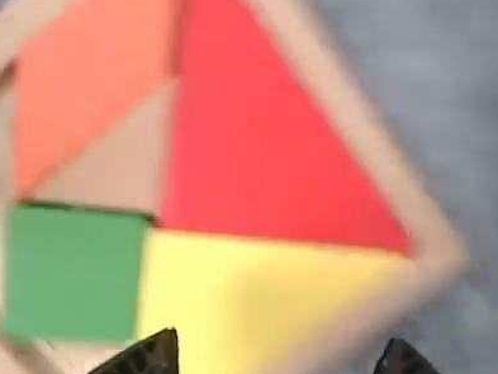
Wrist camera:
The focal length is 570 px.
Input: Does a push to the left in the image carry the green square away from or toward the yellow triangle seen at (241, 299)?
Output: away from
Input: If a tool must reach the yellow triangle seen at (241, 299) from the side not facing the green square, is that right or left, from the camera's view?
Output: right
